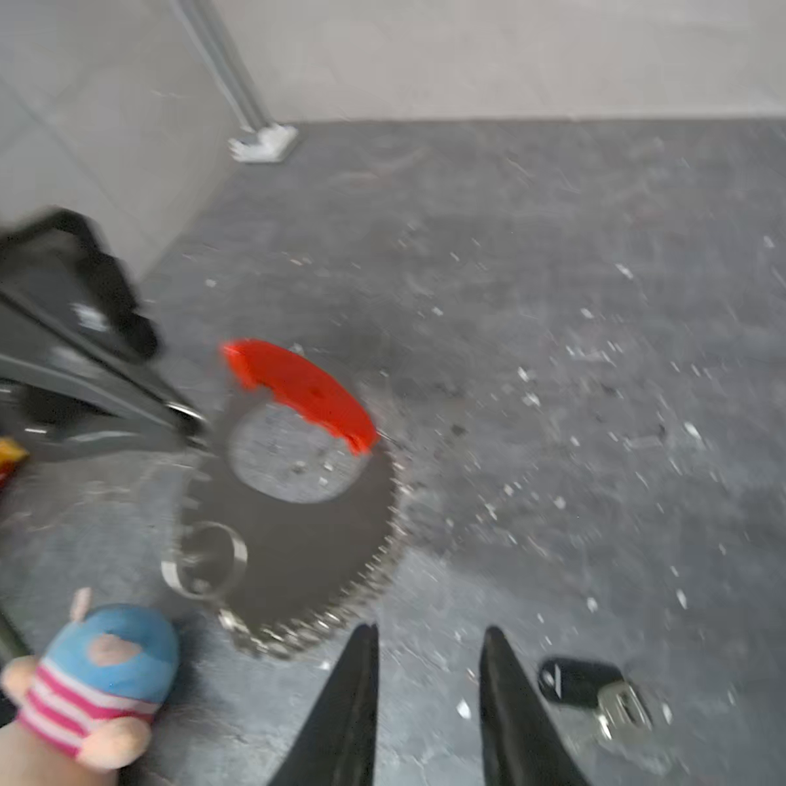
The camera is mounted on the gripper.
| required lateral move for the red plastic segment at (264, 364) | Left. |
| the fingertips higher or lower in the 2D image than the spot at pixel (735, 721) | Higher. |
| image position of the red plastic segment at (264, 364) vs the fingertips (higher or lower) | Higher. |
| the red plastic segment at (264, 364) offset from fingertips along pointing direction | 10.5 centimeters. |
